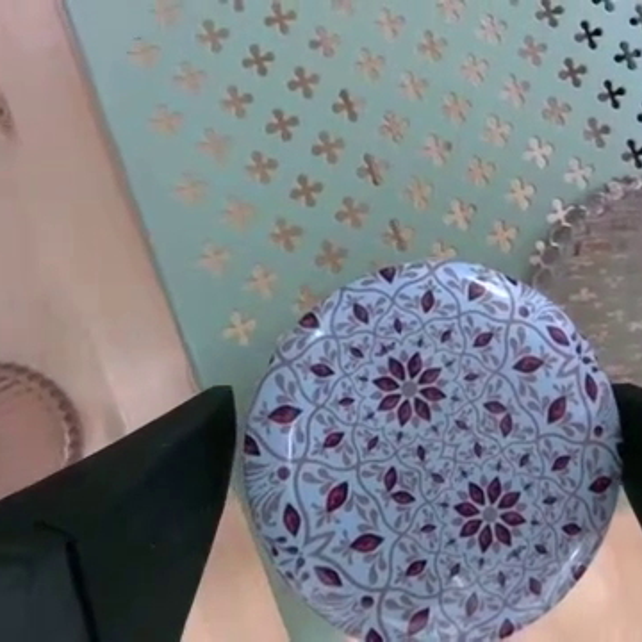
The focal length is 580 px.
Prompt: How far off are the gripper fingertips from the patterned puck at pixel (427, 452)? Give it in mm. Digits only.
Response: 21

